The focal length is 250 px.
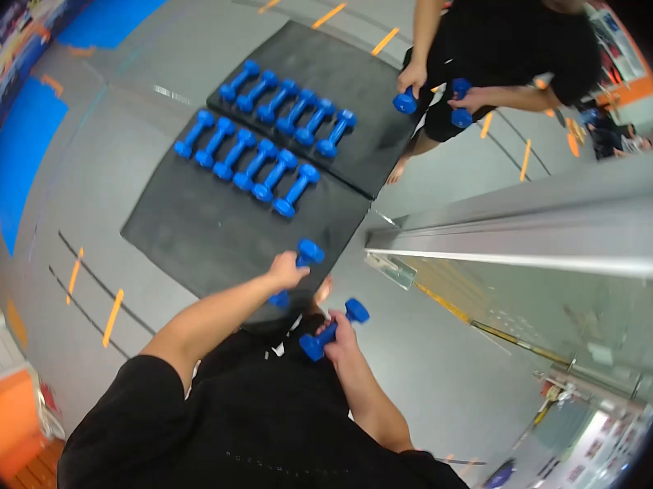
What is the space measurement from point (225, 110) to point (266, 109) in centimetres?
18.1

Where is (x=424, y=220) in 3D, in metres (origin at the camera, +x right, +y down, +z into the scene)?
(0.352, -0.087, 0.855)

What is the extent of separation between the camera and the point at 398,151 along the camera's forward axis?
0.861 meters

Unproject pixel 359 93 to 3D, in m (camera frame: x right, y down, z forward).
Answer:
(0.139, -0.596, 0.854)

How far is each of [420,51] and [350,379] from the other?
854 millimetres

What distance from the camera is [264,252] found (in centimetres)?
79.3

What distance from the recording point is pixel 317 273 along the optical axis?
0.821 metres

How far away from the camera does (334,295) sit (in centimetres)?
177.8

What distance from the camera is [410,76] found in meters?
0.579

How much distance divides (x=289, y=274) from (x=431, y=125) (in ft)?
2.913

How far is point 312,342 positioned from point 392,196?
1114 millimetres

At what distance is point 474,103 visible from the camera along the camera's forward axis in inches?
23.08

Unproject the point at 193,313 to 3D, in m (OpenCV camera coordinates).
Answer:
(-0.204, 0.108, 0.338)

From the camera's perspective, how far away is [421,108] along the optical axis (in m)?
0.916

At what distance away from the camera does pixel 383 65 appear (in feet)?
2.835

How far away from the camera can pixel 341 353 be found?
19.33 inches
